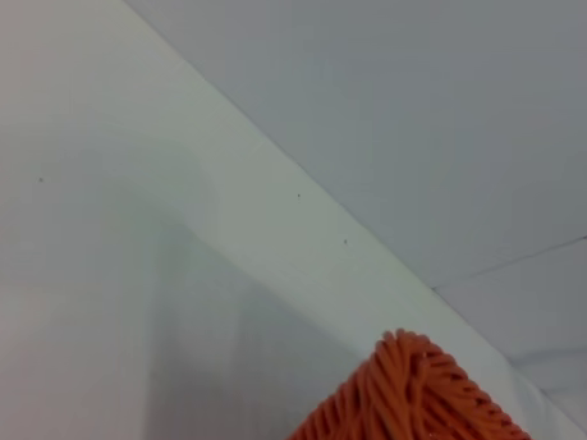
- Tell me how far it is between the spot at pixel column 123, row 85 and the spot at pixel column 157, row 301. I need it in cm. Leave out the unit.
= 9.7
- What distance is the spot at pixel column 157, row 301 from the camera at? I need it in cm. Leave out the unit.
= 29.2
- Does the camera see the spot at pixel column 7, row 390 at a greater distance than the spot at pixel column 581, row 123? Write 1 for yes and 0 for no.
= 0
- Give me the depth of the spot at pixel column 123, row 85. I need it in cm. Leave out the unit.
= 32.8
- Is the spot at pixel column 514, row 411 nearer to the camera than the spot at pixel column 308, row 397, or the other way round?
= spot at pixel column 308, row 397
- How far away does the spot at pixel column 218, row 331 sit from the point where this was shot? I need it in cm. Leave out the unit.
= 31.8
